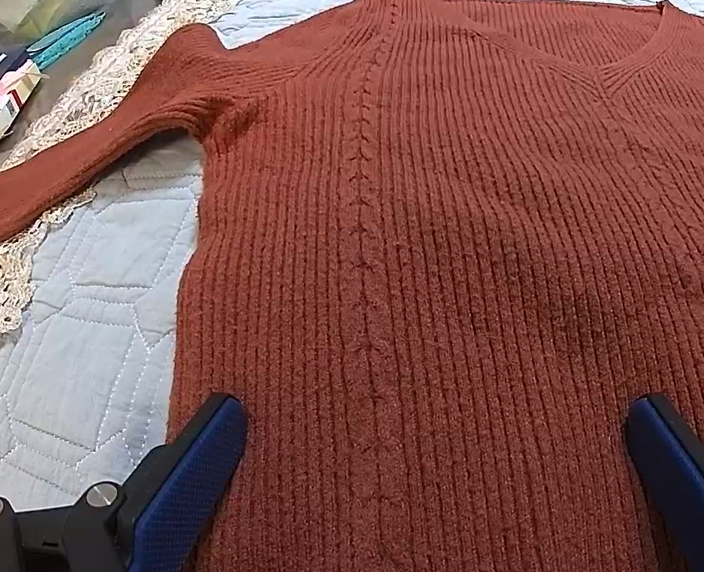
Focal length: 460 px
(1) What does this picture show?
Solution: A rust-red ribbed sweater lies spread on a pale quilted cloth with lace trim, with a gripper's fingers over its near end.
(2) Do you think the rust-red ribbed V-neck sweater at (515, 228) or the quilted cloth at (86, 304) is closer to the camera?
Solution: the rust-red ribbed V-neck sweater
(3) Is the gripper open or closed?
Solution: It is open.
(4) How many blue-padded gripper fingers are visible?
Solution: Two blue-padded gripper fingers are visible.
